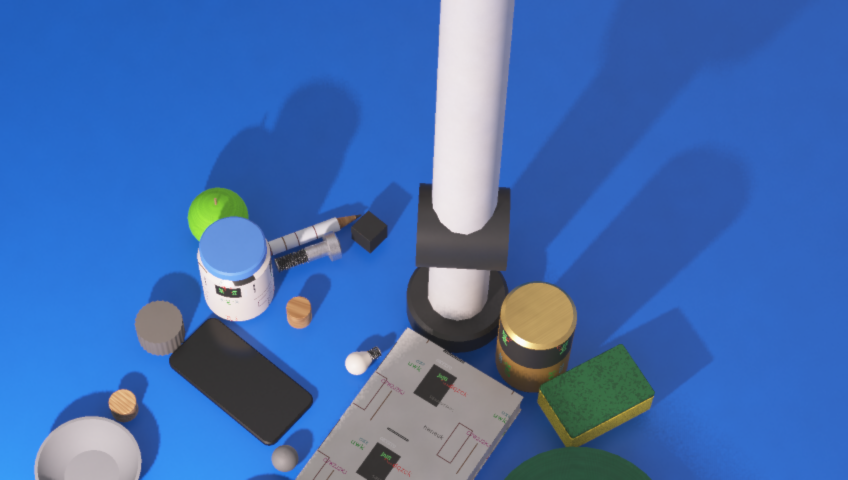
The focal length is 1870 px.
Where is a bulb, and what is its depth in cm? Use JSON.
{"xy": [361, 360], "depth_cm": 187.1}
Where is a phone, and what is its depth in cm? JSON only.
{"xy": [241, 381], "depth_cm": 187.3}
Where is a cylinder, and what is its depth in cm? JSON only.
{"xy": [299, 312], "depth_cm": 189.3}
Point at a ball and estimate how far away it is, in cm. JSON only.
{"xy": [284, 458], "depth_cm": 181.6}
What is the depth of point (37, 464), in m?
1.802
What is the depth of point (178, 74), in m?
2.056
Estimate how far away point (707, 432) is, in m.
1.864
